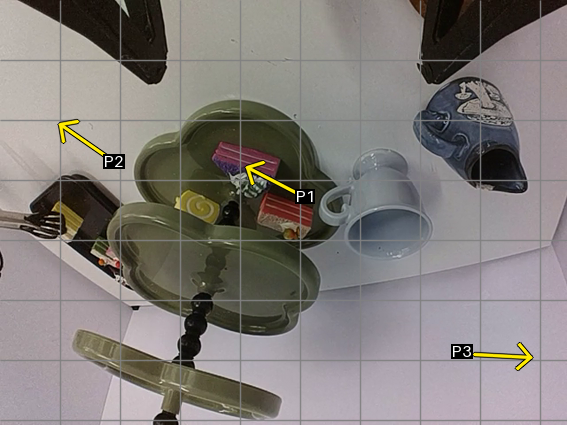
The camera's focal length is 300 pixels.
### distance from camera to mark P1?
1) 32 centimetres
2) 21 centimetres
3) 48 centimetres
1) 32 centimetres

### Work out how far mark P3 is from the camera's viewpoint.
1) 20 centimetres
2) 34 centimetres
2) 34 centimetres

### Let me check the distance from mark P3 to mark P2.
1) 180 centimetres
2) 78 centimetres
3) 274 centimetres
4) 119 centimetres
2) 78 centimetres

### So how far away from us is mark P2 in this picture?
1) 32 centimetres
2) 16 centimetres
1) 32 centimetres

